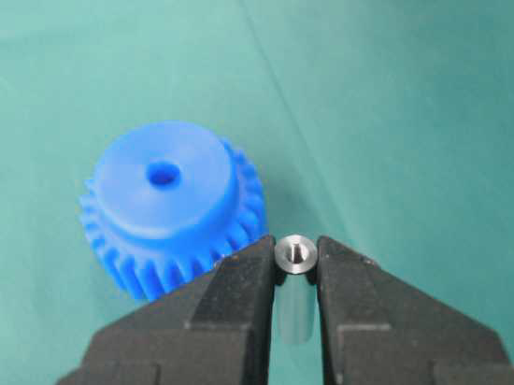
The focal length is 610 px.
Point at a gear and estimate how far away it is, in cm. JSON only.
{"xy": [173, 201], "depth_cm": 24.6}
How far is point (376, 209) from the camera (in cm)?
29.3
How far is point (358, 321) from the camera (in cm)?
10.0
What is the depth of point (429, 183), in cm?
30.1
